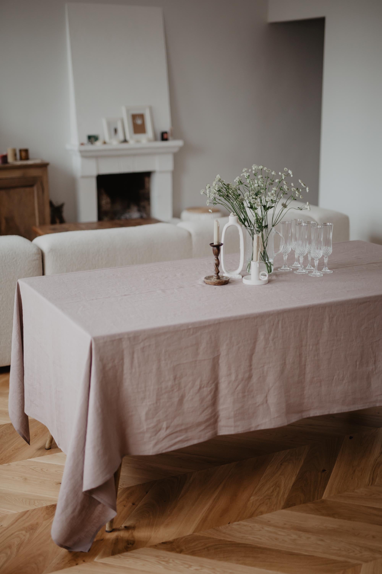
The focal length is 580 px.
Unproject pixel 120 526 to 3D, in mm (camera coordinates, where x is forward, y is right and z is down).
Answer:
(2033, -248, 835)

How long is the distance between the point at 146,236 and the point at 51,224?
119 inches

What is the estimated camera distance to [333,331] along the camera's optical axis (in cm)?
210

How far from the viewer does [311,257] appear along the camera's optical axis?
2648mm

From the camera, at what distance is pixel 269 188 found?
7.39 meters

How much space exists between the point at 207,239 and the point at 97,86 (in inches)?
125

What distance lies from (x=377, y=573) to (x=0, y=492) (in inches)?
54.0

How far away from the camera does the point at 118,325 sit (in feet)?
6.03

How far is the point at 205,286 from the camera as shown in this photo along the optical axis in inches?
89.2

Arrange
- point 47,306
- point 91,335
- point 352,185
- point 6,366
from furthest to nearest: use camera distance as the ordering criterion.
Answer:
point 352,185 > point 6,366 > point 47,306 > point 91,335

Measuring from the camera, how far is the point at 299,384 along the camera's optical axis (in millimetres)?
2088

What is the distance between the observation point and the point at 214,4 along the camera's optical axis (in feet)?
20.3

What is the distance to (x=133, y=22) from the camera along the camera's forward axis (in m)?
5.81

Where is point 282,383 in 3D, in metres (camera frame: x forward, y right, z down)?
(2.04, 0.32, 0.34)

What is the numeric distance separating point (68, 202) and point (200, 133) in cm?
167

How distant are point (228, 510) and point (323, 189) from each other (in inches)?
157

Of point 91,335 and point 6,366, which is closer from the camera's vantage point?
point 91,335

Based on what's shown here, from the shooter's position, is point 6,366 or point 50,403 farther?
point 6,366

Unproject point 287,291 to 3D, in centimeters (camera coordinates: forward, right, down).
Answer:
(219, 37, 2)

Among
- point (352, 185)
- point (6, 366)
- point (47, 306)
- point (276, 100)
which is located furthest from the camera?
point (276, 100)

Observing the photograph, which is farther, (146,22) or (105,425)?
(146,22)

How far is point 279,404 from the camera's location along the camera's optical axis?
205cm

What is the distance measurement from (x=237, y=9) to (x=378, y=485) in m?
5.52
